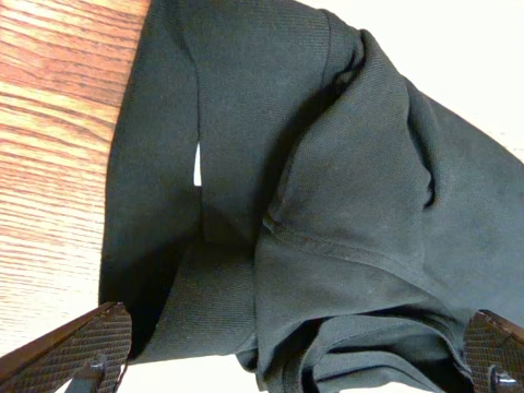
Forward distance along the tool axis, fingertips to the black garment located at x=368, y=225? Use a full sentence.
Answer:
Along where the gripper points, the separation between its tips and the black garment located at x=368, y=225 is 6.8 centimeters.
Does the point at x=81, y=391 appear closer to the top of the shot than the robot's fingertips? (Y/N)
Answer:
N.
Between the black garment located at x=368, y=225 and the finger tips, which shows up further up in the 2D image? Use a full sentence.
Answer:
The black garment located at x=368, y=225 is further up in the 2D image.
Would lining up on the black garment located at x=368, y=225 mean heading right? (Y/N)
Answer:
Y
